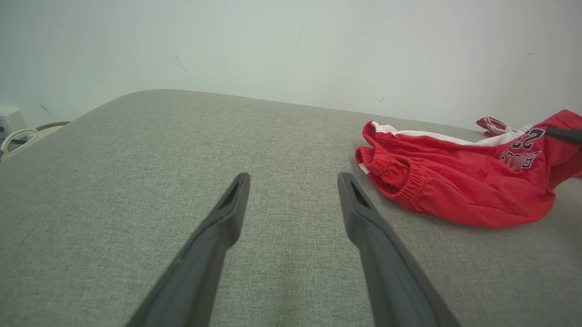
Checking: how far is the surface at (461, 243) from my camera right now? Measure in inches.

7.9 inches

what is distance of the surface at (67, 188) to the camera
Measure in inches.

7.7 inches

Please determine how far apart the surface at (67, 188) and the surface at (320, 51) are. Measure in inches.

21.1 inches

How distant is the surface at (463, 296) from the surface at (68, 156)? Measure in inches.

15.7 inches

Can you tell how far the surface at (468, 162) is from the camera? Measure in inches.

10.3 inches

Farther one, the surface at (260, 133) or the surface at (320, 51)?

the surface at (320, 51)

